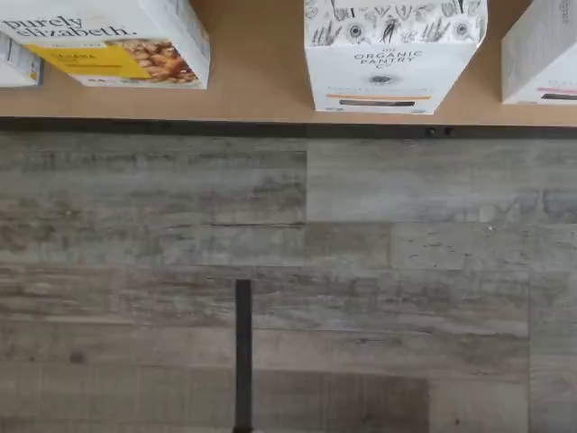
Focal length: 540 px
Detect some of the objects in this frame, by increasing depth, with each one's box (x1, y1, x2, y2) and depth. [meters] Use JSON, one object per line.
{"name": "white Organic Pantry box", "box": [305, 0, 488, 115], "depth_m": 0.393}
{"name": "white cardboard box", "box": [502, 0, 577, 105], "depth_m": 0.438}
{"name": "white Organic Pantry box", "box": [0, 0, 210, 88], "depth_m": 0.445}
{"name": "white cardboard box", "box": [0, 33, 41, 88], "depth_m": 0.533}

